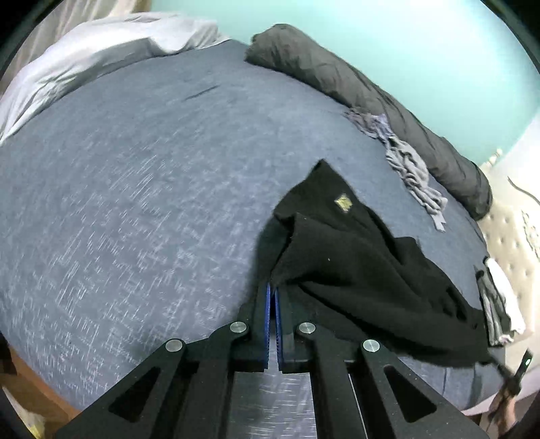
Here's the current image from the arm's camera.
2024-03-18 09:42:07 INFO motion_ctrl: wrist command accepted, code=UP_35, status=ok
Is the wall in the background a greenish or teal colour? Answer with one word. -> Yes
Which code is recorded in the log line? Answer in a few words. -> UP_35
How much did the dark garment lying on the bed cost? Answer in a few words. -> The photo can't show that.
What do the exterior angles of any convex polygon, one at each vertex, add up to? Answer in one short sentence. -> They add up to 360 degrees.
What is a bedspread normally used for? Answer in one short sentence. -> It is used to cover a bed.
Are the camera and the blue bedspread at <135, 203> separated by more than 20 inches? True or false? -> False.
